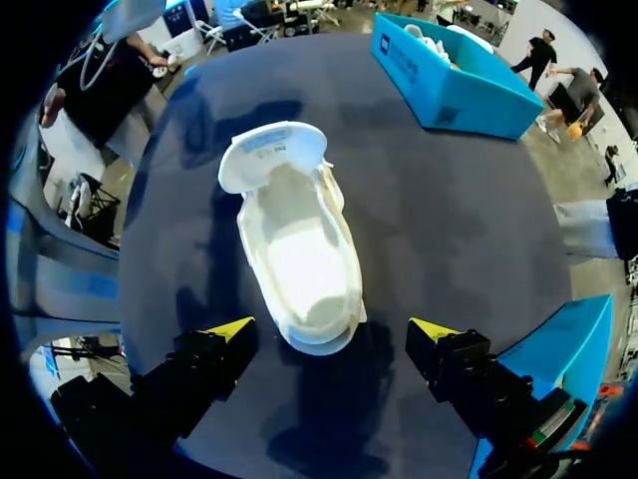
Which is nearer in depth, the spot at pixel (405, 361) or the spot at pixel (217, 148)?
the spot at pixel (405, 361)
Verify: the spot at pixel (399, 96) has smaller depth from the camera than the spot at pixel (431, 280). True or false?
false
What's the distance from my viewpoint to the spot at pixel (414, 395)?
around 212 mm
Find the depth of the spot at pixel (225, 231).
around 271 mm
